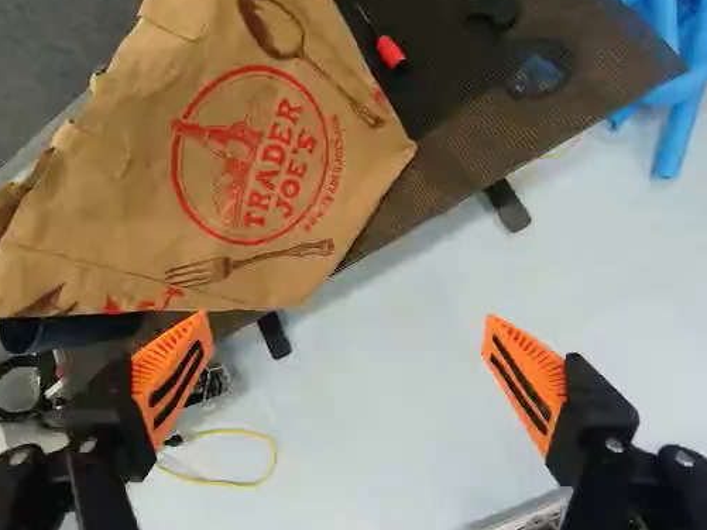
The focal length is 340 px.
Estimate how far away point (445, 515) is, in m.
0.953
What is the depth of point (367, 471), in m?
1.049
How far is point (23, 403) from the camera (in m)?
0.876
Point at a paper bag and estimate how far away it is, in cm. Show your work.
Location: (236, 145)
Edges: (92, 89), (341, 259)
Apparent size = sqrt((341 - 92)^2 + (259 - 89)^2) = 301 px
Real size: about 32.1 cm
Depth = focal length * real size / apparent size = 340 * 32.1 / 301 = 36.3 cm
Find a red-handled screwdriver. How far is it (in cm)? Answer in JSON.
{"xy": [393, 55], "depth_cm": 50.6}
